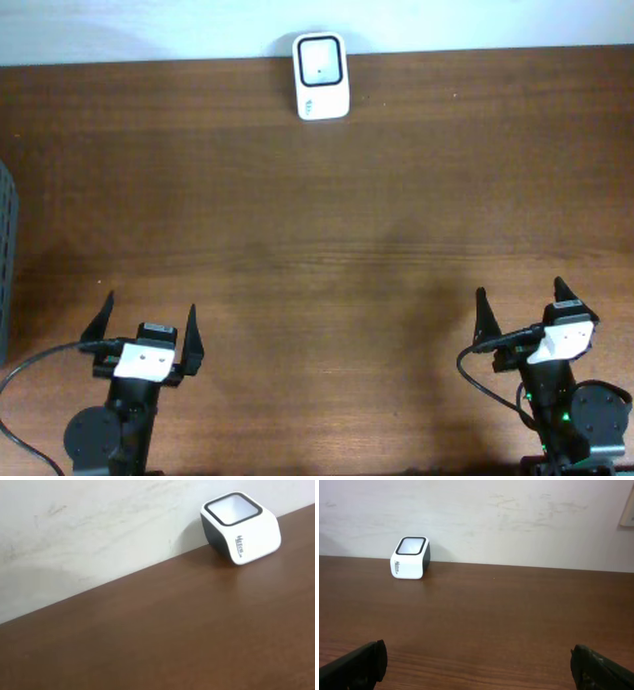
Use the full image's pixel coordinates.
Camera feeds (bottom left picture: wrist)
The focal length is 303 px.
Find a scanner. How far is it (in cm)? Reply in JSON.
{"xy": [240, 528], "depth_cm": 47.8}
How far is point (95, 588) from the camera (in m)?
0.625
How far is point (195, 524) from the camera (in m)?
0.605
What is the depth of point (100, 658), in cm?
41.6
